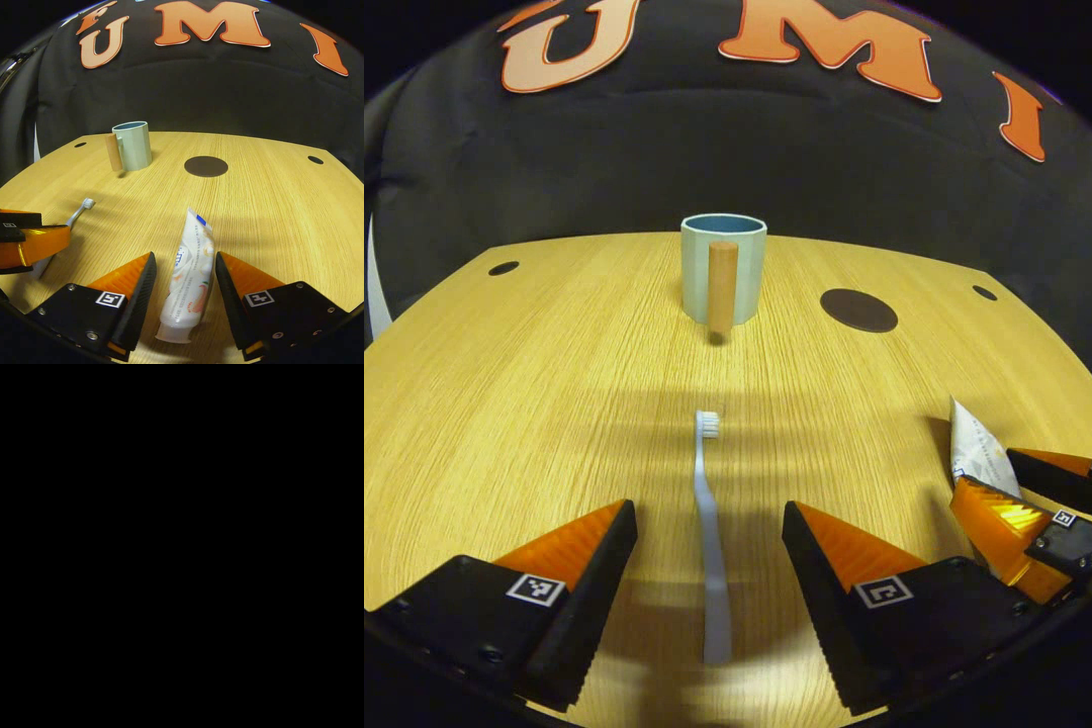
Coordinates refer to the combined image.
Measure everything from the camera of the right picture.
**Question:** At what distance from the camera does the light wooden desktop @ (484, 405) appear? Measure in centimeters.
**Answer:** The camera is 19.9cm from the light wooden desktop @ (484, 405).

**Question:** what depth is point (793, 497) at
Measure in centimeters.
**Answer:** Close to 17.1cm.

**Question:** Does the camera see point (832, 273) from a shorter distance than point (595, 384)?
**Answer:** No

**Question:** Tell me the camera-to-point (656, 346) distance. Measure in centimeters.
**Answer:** About 26.8cm.

